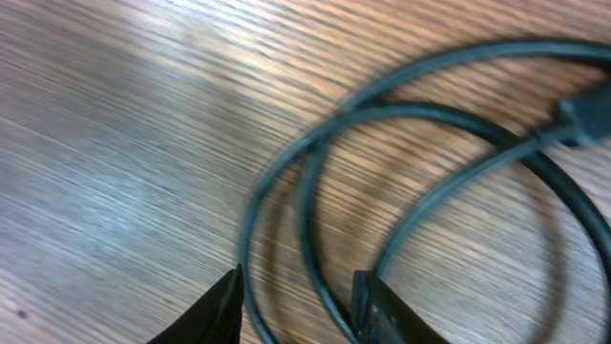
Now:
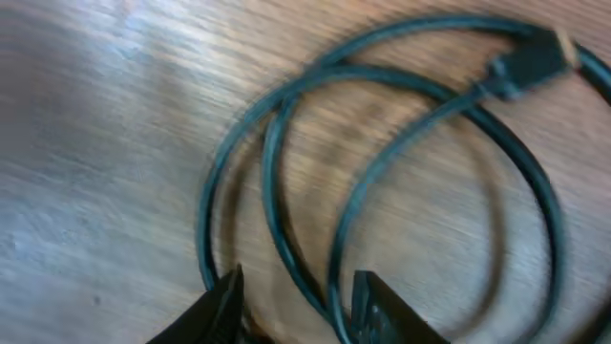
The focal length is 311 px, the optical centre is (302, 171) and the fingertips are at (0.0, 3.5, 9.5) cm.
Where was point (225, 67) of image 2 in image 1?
[287, 97]
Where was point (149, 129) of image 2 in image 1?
[211, 156]
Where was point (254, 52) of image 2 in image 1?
[317, 81]
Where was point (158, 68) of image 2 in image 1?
[221, 96]
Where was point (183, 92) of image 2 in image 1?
[245, 120]
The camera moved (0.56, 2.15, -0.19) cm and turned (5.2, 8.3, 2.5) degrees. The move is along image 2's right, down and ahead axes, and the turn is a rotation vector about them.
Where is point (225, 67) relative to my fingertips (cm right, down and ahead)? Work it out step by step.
Match in image 1: (287, 97)
Lens distortion: small
Corrected for the turn = (287, 97) rotated by (-5.2, -8.3, -2.5) degrees = (239, 127)
Parallax in y = 127 − 67 = 60 px
Pixels from centre = 127 − 171 = -44 px
Depth = (focal length × move down − pixels from centre × move ahead) / parallax = (311 × 2.15 − (-44) × (-0.19)) / 60 = (668.65 − 8.36) / 60 = 660.29 / 60 = 11.0 cm
Right of the camera = (x − centre x) × depth / focal length = (225 − 302) × 11.0 / 311 = -2.7 cm
Down from the camera = (y − centre y) × depth / focal length = (67 − 171) × 11.0 / 311 = -3.7 cm
From the fingertips = (right, down, depth) − fingertips = (-2.7, -3.7, 11.0) − (0.0, 3.5, 9.5) = (-2.7, -7.2, 1.5) cm
Between the fingers? no
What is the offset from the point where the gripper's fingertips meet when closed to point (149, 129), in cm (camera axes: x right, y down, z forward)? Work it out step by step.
Match in image 1: (211, 156)
Lens distortion: small
Corrected for the turn = (211, 156) rotated by (-5.2, -8.3, -2.5) degrees = (160, 189)
Parallax in y = 189 − 129 = 60 px
Pixels from centre = 189 − 171 = 18 px
Depth = (focal length × move down − pixels from centre × move ahead) / parallax = (311 × 2.15 − 18 × (-0.19)) / 60 = (668.65 − (-3.42)) / 60 = 672.07 / 60 = 11.2 cm
Right of the camera = (x − centre x) × depth / focal length = (149 − 302) × 11.2 / 311 = -5.5 cm
Down from the camera = (y − centre y) × depth / focal length = (129 − 171) × 11.2 / 311 = -1.5 cm
From the fingertips = (right, down, depth) − fingertips = (-5.5, -1.5, 11.2) − (0.0, 3.5, 9.5) = (-5.5, -5.0, 1.7) cm
Between the fingers? no
